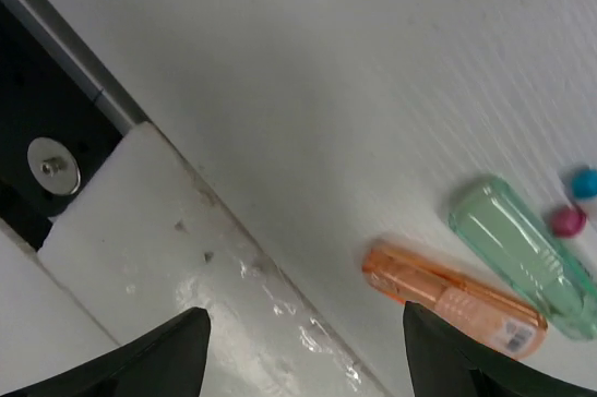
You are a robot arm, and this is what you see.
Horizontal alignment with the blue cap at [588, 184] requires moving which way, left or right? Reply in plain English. Hmm, right.
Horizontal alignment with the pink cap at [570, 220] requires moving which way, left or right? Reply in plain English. Hmm, right.
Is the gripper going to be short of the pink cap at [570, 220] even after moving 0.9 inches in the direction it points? Yes.
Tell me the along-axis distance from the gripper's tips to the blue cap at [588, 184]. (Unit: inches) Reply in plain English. 1.7 inches more.
